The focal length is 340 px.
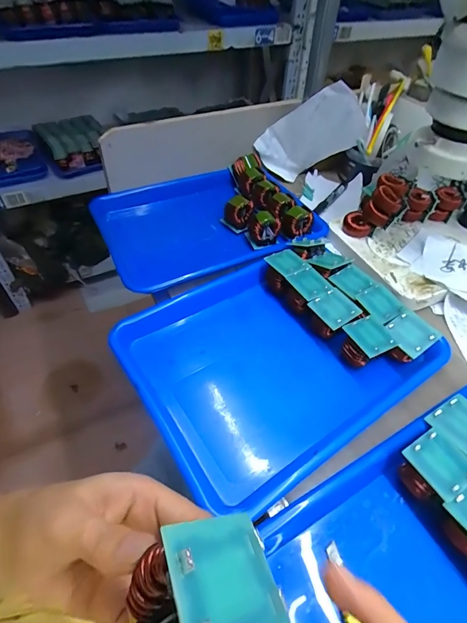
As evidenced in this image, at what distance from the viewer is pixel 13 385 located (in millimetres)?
1317

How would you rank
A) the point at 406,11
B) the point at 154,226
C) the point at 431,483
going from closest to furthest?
the point at 431,483 → the point at 154,226 → the point at 406,11

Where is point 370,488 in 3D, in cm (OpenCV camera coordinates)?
(12.5, 16.1, 31.2)

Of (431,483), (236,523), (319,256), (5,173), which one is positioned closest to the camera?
(236,523)

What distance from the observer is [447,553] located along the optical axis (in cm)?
28.8

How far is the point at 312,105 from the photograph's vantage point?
620mm

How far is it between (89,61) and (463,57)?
3.299 ft

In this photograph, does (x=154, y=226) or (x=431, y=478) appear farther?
(x=154, y=226)

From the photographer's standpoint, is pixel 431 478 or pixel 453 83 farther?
pixel 453 83

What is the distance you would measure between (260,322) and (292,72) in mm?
1190

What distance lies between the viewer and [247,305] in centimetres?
48.5

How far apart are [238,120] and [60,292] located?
1174 mm

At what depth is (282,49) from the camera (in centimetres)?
120.1

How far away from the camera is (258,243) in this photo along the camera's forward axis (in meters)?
0.54

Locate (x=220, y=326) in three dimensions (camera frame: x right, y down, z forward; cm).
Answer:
(-1.8, 2.0, 47.3)

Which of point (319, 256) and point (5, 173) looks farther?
point (5, 173)

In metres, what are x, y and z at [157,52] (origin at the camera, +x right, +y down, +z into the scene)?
(-0.226, -0.773, 1.022)

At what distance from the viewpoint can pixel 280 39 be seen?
45.10 inches

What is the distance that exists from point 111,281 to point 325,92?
115.1 centimetres

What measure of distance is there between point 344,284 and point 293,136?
1.246 ft

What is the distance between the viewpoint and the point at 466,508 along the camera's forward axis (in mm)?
269

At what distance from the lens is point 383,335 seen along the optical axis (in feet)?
1.26

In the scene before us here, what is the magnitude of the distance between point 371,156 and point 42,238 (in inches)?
46.28
